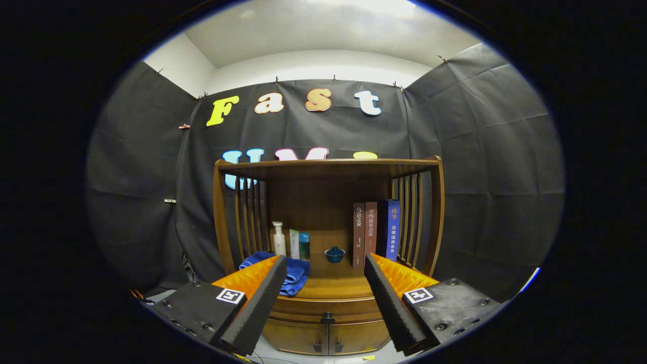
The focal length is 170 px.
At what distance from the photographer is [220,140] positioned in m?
1.065

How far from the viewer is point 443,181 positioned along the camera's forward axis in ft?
1.070

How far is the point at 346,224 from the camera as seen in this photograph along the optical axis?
2.192 ft

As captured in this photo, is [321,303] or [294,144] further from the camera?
[294,144]

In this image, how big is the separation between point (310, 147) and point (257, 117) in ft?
1.861

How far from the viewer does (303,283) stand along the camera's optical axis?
387 millimetres

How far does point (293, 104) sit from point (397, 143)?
0.938m

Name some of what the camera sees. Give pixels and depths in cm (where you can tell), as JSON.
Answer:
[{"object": "countertop", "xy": [333, 285], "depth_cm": 39.2}, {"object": "small blue lidded pot", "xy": [334, 254], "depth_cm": 54.6}, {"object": "small dark knob", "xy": [327, 318]}, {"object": "white pump bottle", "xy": [278, 239], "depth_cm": 55.9}, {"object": "blue towel", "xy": [293, 270], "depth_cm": 39.3}, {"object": "wooden cabinet", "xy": [323, 202], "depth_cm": 68.2}]

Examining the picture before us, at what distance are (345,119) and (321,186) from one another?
846 millimetres

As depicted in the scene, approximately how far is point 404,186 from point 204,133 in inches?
59.33

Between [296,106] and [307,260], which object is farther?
[296,106]

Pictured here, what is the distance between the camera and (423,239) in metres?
0.878

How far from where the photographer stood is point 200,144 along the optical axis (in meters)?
1.023

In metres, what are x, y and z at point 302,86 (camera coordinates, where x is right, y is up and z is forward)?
(-0.238, 1.115, 1.273)

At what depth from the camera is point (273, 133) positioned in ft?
3.802

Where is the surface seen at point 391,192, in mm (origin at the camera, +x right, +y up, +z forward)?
(270, -18, 660)

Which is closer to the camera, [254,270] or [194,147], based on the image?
[254,270]

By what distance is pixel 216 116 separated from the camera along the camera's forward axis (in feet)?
3.601
